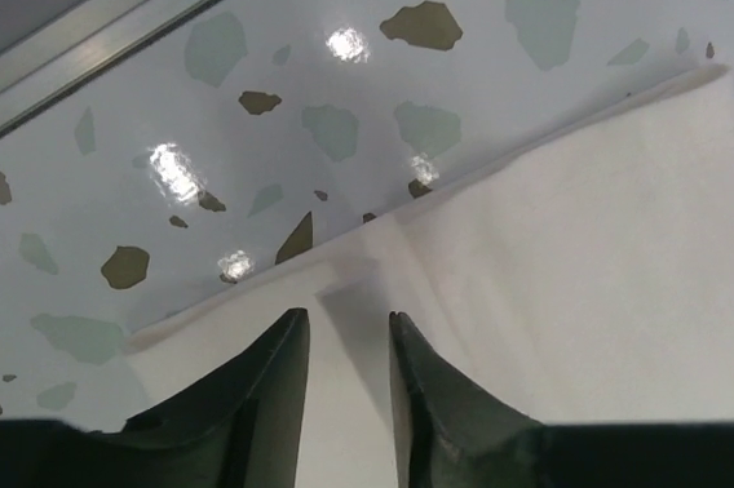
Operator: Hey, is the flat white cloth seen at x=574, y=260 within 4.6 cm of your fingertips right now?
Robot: no
